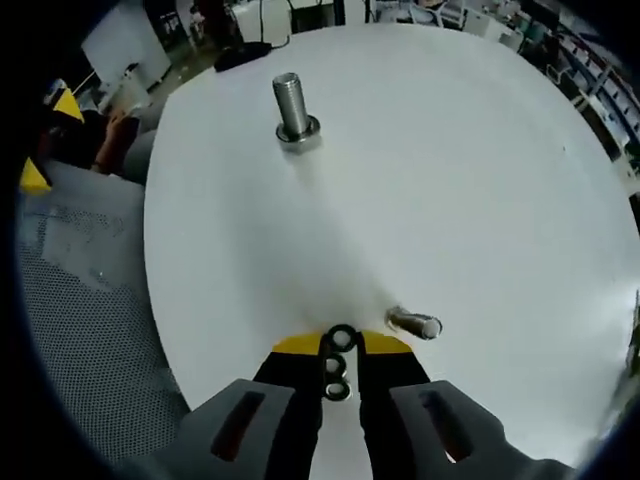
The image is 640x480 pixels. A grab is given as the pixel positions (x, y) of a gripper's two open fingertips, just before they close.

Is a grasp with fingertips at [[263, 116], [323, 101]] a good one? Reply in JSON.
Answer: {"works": true}

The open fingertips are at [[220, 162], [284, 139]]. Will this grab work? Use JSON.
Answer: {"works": false, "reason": "misses"}

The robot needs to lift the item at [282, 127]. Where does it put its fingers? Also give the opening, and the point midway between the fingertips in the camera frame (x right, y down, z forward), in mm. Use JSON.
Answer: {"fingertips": [[268, 118], [318, 105]], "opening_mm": 38, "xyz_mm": [-31, -95, 134]}

